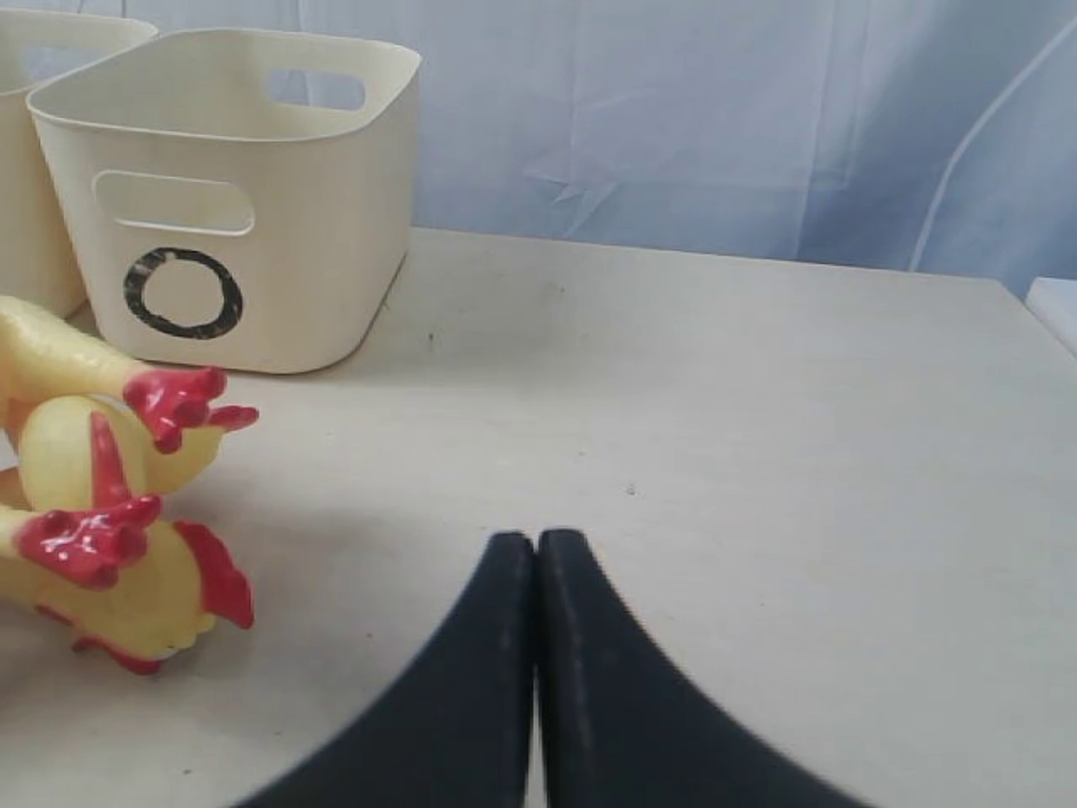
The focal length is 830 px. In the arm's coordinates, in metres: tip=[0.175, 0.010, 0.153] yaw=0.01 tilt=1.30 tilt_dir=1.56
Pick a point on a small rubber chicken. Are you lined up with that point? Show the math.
Small rubber chicken: at (137, 581)
Going straight down, the gripper lands: below the picture
Error right in the picture ≈ -0.126 m
Error up in the picture ≈ 0.116 m
Picture right, in the arm's axes = (cos(yaw), sin(yaw)) = (cos(0.01), sin(0.01)) = (1.000, 0.010)
Picture up, in the arm's axes = (-sin(yaw), cos(yaw)) = (-0.010, 1.000)
Move = error right × picture right + error up × picture up = -0.126 × (1.000, 0.010) + 0.116 × (-0.010, 1.000) = (-0.127, 0.115) m
Goal = tip + move = (0.175, 0.010) + (-0.127, 0.115) = (0.048, 0.125) m
Length of the move = √((-0.127)² + 0.115²) = 0.171 m
Lined up (within 0.02 m)? 0.171 ≥ 0.02, so no
